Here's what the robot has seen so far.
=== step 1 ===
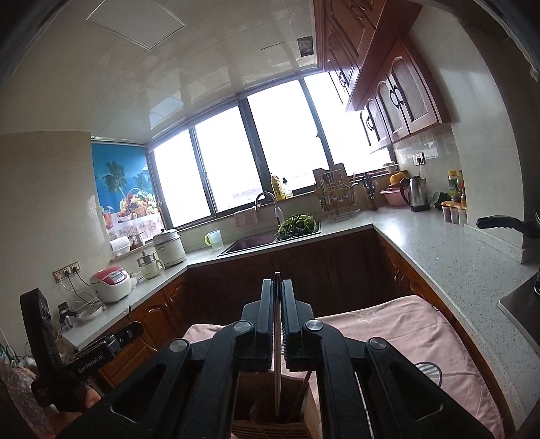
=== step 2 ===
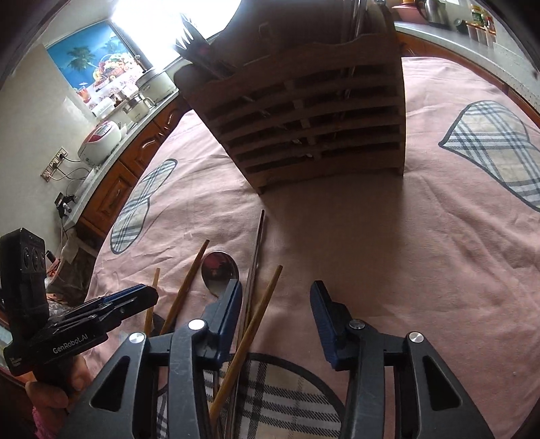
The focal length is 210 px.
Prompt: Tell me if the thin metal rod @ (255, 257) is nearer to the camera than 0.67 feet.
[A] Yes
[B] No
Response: [A]

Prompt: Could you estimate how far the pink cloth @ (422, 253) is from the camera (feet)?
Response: 0.4 feet

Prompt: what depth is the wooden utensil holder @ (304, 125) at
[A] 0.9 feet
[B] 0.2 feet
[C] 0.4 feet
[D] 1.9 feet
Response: [C]

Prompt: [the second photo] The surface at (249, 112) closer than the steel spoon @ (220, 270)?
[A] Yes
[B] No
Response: [A]

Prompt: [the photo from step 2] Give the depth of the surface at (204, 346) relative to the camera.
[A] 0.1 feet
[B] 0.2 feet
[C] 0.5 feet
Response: [B]

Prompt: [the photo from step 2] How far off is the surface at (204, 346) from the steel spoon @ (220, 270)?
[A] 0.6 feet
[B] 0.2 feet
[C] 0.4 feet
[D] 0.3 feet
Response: [D]

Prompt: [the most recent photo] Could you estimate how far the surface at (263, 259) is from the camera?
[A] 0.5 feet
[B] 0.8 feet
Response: [A]

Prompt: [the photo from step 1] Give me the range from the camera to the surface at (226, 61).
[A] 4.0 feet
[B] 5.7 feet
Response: [A]

